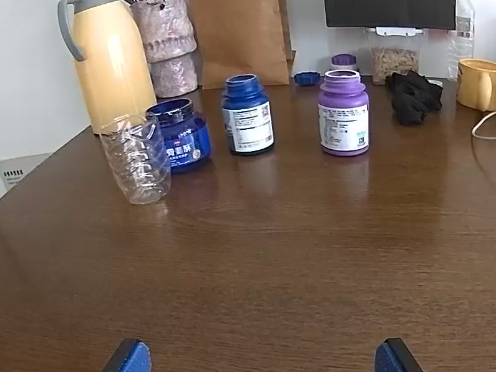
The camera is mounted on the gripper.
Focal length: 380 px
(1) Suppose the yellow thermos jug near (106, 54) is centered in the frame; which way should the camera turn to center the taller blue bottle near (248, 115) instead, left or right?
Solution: right
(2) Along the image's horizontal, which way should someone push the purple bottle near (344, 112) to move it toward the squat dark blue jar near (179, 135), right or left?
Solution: left
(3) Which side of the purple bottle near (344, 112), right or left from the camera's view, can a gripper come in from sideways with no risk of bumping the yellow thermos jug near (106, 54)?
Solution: right
